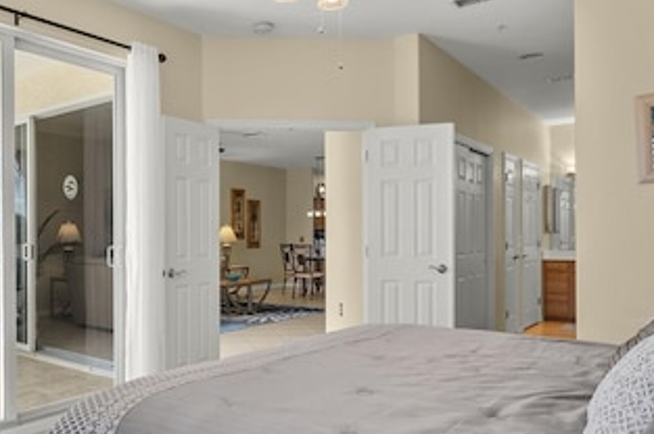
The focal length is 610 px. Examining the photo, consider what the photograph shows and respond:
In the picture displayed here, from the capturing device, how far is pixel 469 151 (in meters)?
5.91

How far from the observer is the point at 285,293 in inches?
472

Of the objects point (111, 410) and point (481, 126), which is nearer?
point (111, 410)

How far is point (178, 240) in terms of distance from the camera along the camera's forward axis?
14.5ft

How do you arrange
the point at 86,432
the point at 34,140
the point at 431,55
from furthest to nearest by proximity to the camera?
the point at 431,55 > the point at 34,140 > the point at 86,432

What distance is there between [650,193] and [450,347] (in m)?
2.55

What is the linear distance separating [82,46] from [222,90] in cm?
134

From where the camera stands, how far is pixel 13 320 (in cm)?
330

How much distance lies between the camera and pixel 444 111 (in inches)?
221

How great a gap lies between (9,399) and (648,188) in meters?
4.21

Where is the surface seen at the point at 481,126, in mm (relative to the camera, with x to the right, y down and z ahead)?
(1490, -908, 6650)

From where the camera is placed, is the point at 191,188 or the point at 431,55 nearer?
the point at 191,188

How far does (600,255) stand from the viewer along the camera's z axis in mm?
4501

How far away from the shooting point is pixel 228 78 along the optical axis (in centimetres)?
493

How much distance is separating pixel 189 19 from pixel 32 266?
2.17 metres

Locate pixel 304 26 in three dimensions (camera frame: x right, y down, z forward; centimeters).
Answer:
(-22, -146, 478)

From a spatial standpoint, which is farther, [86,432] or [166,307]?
[166,307]

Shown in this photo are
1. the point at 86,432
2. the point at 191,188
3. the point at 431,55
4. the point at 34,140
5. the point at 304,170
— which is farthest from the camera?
the point at 304,170

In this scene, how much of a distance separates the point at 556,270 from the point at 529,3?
4694 millimetres

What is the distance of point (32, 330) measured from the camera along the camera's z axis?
3.64m

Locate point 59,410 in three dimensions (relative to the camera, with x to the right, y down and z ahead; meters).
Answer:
(-1.71, 1.24, 3.58)

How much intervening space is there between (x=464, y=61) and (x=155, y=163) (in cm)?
329

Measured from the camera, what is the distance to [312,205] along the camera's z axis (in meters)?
13.5
